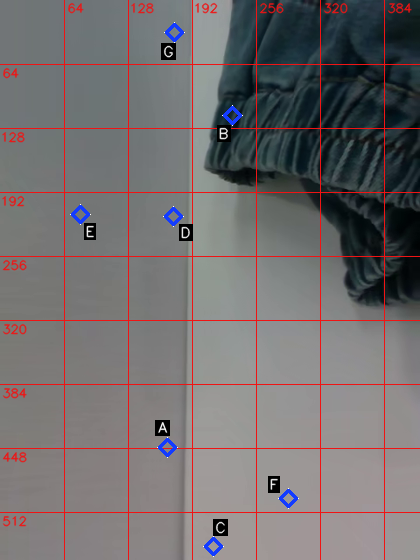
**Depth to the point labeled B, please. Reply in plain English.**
It's roughly 267 millimetres from the lens.

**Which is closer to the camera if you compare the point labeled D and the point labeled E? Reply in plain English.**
The closer one is the point labeled E.

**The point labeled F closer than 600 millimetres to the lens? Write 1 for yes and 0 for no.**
1

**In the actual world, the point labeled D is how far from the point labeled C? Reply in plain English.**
About 195 millimetres.

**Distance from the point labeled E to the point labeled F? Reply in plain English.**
Around 183 millimetres.

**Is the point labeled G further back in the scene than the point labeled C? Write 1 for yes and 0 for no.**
1

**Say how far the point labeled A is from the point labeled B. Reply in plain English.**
Roughly 190 millimetres in a straight line.

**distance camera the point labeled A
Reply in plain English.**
The depth is 316 millimetres.

